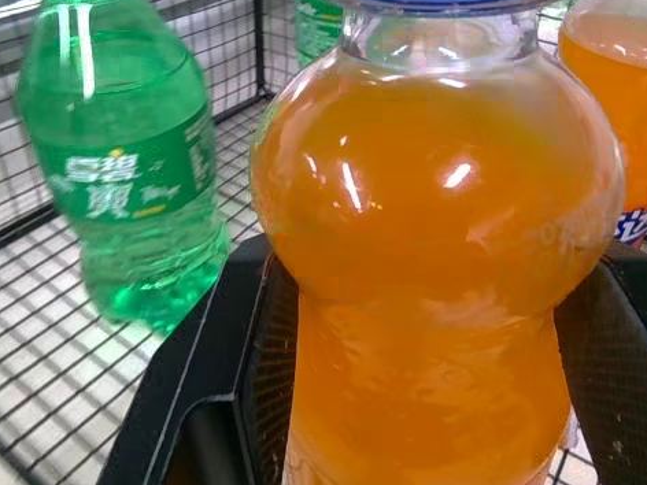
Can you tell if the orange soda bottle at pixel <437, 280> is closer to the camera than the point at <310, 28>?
Yes
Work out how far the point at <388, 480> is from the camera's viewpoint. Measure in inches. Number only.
3.8
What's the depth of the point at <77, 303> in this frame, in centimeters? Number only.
25.8
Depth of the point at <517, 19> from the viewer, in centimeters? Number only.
6.4
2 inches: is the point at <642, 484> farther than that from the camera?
Yes
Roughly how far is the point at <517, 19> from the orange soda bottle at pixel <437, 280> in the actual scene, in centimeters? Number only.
3.4
